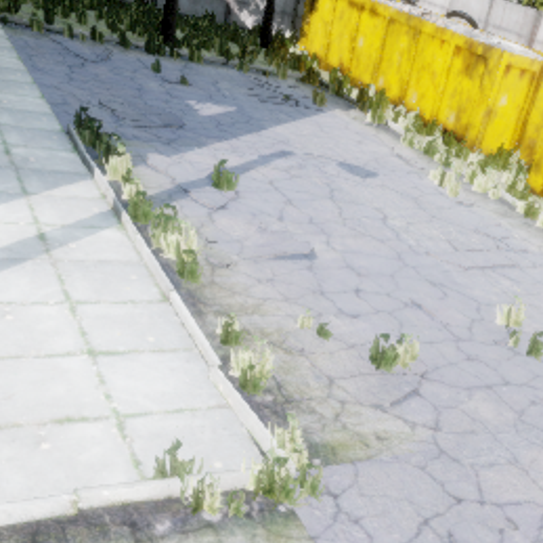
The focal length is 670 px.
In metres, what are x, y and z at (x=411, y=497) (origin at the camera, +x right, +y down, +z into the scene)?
(1.17, 1.90, 5.32)

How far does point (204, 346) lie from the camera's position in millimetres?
6804

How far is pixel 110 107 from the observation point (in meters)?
14.8

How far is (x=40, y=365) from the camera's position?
631cm

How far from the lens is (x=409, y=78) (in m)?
21.7

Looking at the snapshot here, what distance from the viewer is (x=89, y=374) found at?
630 centimetres

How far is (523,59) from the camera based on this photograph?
18.1m

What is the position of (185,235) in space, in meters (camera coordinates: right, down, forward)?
(-0.97, -0.34, 8.80)

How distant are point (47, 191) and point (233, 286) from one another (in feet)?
10.5

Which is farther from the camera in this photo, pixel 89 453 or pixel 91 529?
pixel 89 453

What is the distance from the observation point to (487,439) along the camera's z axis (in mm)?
6318

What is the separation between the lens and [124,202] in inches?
409

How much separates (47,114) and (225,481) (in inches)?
396

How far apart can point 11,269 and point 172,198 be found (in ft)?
11.4

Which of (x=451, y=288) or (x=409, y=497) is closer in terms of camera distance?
(x=409, y=497)

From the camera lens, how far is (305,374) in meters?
6.91

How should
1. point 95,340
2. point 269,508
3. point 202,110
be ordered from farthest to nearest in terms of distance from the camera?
point 202,110, point 95,340, point 269,508

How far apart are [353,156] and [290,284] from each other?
303 inches

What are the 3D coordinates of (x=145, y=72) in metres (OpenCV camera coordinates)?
(-2.85, -4.58, 18.87)

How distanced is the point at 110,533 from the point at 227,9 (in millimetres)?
28950

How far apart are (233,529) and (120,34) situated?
18.3 metres

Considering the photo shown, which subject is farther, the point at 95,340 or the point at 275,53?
the point at 275,53

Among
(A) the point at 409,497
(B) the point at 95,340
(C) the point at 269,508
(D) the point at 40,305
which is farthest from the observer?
(D) the point at 40,305
